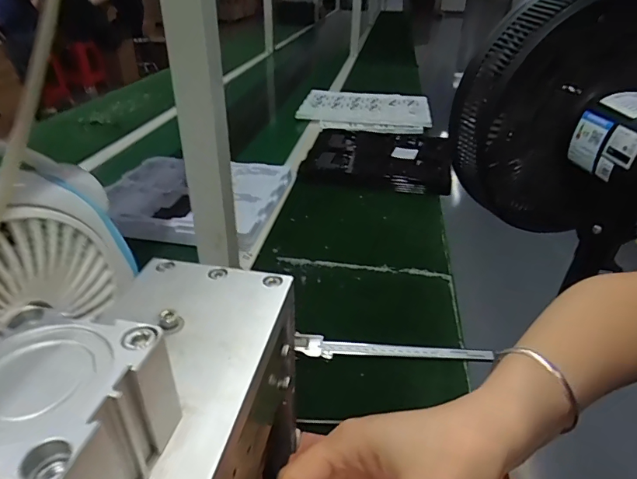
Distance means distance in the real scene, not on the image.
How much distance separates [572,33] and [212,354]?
58.4 centimetres

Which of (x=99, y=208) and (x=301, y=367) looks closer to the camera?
(x=99, y=208)

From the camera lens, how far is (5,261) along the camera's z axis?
0.32 meters

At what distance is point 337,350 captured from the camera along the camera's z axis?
0.51 m

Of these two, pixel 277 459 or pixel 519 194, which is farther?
pixel 519 194

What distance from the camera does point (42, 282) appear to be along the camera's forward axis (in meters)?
0.34

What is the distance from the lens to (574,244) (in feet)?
1.95

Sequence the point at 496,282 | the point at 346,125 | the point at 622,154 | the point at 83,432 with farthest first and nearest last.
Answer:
the point at 346,125 > the point at 496,282 > the point at 622,154 > the point at 83,432

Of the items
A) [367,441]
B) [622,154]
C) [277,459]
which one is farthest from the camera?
[622,154]

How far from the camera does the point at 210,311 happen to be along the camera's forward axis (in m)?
0.20

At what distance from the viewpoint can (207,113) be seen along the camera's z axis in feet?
1.48

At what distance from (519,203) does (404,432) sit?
448 millimetres

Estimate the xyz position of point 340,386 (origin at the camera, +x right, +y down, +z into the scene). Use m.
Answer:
(0.024, 0.158, 0.471)

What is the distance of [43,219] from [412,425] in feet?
1.01

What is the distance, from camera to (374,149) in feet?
3.32

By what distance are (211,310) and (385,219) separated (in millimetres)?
616

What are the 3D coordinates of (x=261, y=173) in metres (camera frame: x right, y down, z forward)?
(-0.115, -0.134, 0.876)

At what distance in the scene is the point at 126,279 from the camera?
0.43 meters

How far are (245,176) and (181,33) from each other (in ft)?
1.49

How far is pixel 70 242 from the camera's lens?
14.49 inches

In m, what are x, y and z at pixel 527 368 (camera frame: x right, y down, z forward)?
(0.123, 0.076, 0.257)

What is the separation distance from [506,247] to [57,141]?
1088 mm

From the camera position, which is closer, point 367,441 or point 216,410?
point 216,410
